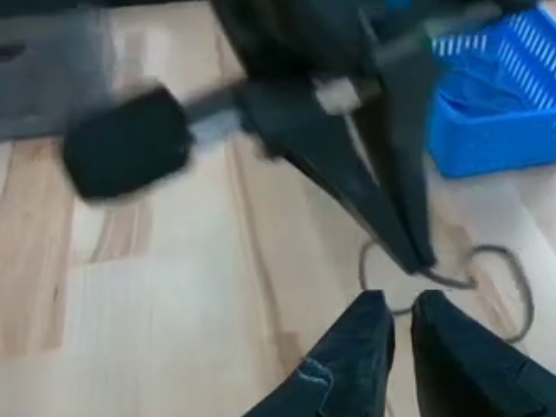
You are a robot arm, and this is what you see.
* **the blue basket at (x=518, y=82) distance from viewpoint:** 374 mm
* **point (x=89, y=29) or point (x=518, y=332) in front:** point (x=518, y=332)
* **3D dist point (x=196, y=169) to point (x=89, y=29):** 107 mm
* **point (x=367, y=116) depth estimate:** 200 mm
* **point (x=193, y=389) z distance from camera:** 254 mm
